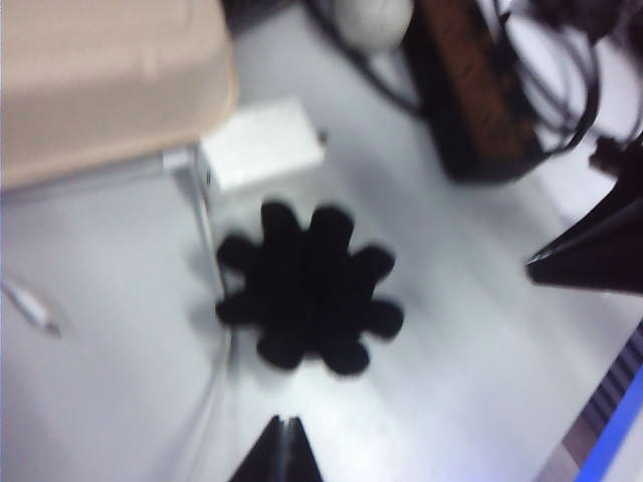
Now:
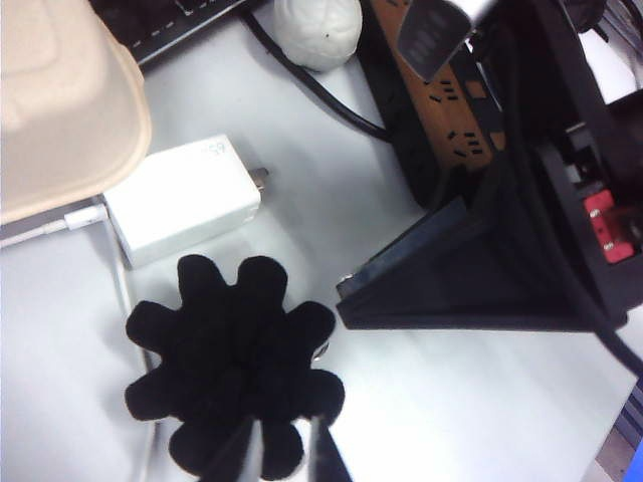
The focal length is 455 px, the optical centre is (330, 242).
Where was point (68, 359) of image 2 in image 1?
[160, 281]
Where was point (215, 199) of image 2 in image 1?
[288, 156]
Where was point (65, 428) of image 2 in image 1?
[158, 336]
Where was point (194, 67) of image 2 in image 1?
[261, 39]
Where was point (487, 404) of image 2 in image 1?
[498, 354]
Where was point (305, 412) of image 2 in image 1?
[370, 330]
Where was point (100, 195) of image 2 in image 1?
[195, 143]
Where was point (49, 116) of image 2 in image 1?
[181, 69]
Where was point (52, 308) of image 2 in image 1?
[146, 237]
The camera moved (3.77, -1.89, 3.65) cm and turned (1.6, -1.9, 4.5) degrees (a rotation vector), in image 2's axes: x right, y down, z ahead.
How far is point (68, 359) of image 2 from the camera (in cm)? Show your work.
Match in image 1: (160, 281)
Lens distortion: small
Corrected for the turn = (160, 281) rotated by (-1.6, 1.9, -4.5) degrees = (180, 306)
Disparity in x = 180 - 68 = 112 px
Pixels from centre = 180 - 330 = -150 px
Depth = (focal length * move right - pixels from centre * move ahead) / disparity = (455 * 3.77 - (-150) * 3.65) / 112 = (1715.35 - (-547.5)) / 112 = 2262.85 / 112 = 20.2 cm
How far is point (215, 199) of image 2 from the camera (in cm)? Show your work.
Match in image 1: (288, 156)
Lens distortion: small
Corrected for the turn = (288, 156) rotated by (-1.6, 1.9, -4.5) degrees = (297, 172)
Disparity in x = 297 - 215 = 82 px
Pixels from centre = 297 - 330 = -33 px
Depth = (focal length * move right - pixels from centre * move ahead) / disparity = (455 * 3.77 - (-33) * 3.65) / 82 = (1715.35 - (-120.45)) / 82 = 1835.8 / 82 = 22.4 cm
